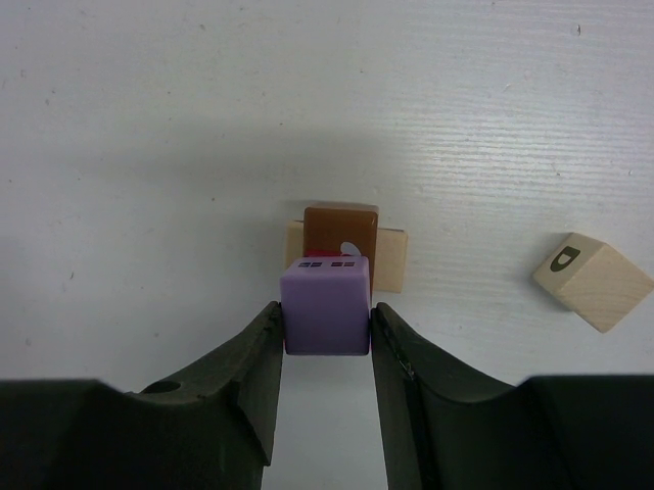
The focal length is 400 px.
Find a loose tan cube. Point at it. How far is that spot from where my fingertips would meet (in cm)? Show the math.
Where the fingertips would meet: at (326, 310), depth: about 14.9 cm
Loose tan cube: at (592, 281), depth: about 16.8 cm
Forward = object depth - fingertip depth = 16.8 - 14.9 = 1.9 cm
Right of the fingertips: about 11.2 cm
Down from the fingertips: about -0.9 cm
Straight-line distance = sqrt(forward^2 + right^2 + down^2) = sqrt(1.9^2 + 11.2^2 + (-0.9)^2) = 11.4 cm
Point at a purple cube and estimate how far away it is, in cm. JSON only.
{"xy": [325, 304], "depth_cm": 13.7}
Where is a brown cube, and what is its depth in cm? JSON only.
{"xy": [340, 227], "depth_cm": 16.2}
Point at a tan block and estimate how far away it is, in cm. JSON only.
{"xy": [393, 258], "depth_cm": 19.2}
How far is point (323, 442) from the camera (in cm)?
23.0
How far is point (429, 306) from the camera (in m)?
0.207
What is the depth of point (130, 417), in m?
0.041
